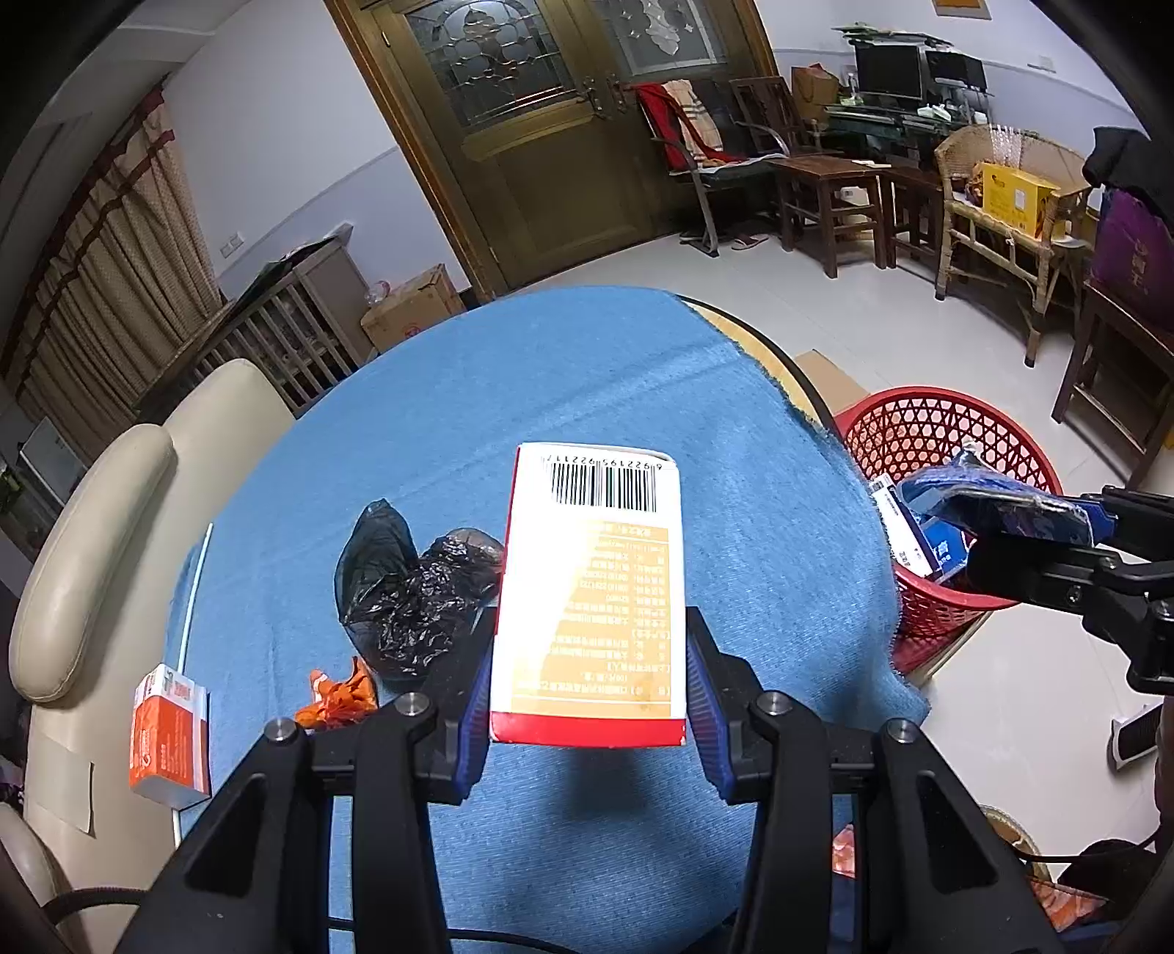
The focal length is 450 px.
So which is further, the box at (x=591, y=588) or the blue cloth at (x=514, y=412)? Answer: The blue cloth
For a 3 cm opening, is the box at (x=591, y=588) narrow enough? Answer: Nope
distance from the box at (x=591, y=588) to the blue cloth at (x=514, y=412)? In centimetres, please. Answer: About 35.9 cm
